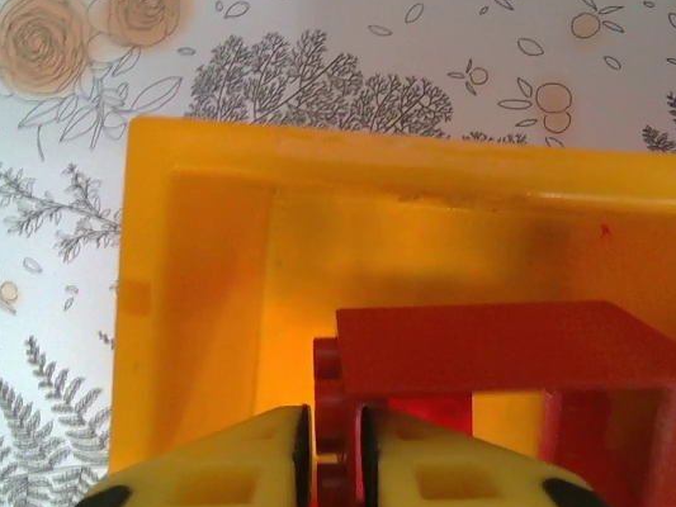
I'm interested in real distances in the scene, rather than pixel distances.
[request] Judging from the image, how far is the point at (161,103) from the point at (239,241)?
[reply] Around 69 millimeters.
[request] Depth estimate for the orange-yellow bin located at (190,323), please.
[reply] Around 108 millimeters.
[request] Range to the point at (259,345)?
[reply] Around 167 millimeters.
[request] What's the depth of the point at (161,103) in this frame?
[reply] Around 171 millimeters.
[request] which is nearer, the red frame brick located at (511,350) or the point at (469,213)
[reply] The red frame brick located at (511,350).
